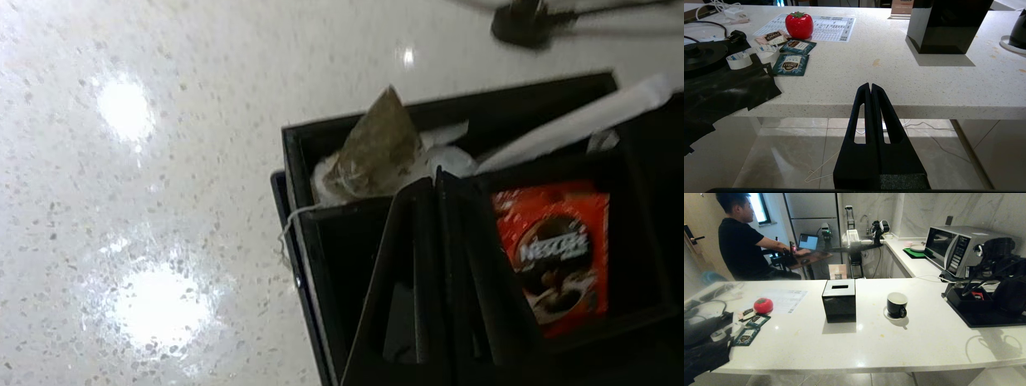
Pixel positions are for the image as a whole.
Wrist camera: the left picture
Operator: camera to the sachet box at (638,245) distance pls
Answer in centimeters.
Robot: 24.7 centimeters or so.
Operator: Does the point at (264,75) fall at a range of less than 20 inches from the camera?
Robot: Yes
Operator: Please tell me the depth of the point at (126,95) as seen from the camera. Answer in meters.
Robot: The point at (126,95) sits about 0.330 meters away.
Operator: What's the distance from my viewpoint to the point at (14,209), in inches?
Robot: It's about 11.9 inches away.
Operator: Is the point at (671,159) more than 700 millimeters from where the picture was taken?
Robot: No
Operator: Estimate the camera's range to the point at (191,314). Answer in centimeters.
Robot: Roughly 28.6 centimeters from the viewpoint.
